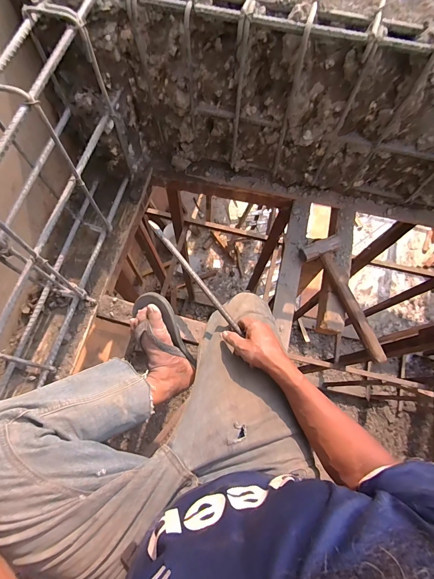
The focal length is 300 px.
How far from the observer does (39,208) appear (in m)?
0.67

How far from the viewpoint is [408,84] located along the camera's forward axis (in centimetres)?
52.4

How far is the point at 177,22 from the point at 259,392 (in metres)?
0.69

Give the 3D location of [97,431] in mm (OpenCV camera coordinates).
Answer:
(-192, 229, 488)

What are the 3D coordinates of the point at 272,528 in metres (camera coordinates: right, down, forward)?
(0.049, 0.209, 0.264)

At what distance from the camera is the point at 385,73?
0.54 meters

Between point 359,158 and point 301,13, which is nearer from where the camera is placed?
point 301,13

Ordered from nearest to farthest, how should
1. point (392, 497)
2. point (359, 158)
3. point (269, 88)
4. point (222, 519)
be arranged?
point (392, 497), point (222, 519), point (269, 88), point (359, 158)

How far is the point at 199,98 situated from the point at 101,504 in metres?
0.75

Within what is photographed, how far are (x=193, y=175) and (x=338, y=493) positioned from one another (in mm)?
761

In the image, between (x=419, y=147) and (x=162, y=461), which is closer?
(x=162, y=461)

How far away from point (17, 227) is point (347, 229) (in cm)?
76.4

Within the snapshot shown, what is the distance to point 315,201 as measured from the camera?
817 mm

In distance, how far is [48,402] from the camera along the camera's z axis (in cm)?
44.9

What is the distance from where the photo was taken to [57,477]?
1.308 ft

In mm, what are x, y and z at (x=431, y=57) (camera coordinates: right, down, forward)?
(335, -362, 471)

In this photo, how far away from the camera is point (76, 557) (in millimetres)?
395

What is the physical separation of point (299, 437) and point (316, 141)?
0.60m

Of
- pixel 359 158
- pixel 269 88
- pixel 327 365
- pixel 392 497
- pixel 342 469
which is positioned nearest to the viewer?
pixel 392 497

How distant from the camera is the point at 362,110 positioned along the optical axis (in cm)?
58.9

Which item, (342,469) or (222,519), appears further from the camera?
(342,469)

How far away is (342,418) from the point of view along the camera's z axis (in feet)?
1.57

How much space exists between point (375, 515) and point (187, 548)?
17.1 cm
